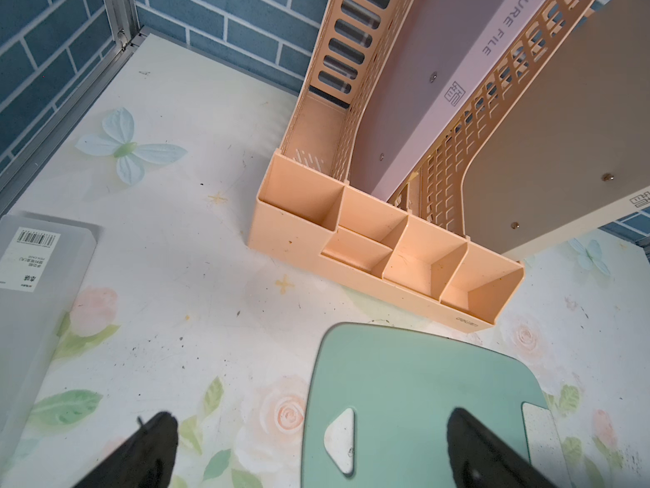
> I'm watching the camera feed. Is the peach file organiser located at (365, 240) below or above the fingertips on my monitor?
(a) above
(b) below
(a) above
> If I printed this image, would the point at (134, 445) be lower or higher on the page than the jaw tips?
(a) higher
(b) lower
(b) lower
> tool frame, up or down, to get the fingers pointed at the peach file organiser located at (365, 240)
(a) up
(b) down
(b) down
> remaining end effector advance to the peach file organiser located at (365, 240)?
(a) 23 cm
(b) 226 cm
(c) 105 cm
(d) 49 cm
(a) 23 cm
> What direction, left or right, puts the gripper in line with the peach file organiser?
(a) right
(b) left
(a) right
